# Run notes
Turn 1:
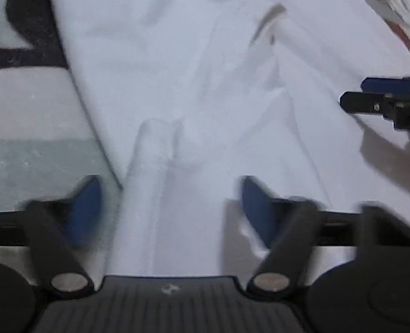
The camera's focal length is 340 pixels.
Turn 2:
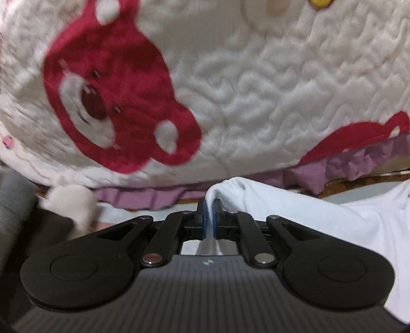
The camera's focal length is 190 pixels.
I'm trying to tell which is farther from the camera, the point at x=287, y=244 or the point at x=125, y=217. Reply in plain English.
The point at x=125, y=217 sits farther back.
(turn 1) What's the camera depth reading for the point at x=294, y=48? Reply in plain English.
11.1 inches or so.
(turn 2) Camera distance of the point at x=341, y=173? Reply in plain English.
The point at x=341, y=173 sits about 8.5 inches away.
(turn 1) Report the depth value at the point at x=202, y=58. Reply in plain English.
It's 8.3 inches away.
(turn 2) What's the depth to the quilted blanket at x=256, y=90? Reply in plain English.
Maybe 7.1 inches.
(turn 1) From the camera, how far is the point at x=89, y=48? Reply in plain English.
7.1 inches or so.
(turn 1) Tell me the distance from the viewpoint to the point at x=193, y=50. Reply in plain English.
Its depth is about 8.3 inches.
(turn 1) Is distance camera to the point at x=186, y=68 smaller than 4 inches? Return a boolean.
false
